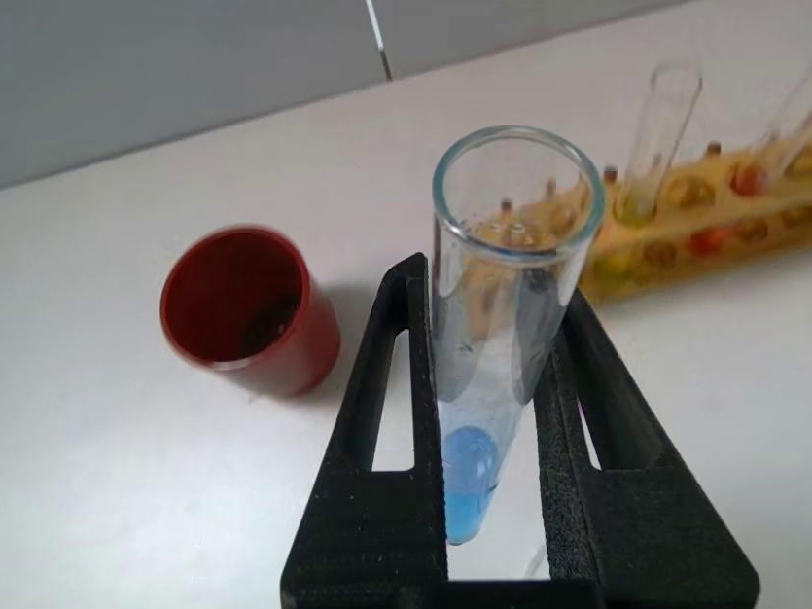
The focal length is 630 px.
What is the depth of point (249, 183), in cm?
47.2
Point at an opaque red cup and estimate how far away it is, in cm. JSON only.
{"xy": [248, 319], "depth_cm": 41.0}
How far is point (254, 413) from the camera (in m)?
0.400
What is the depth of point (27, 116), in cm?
43.8
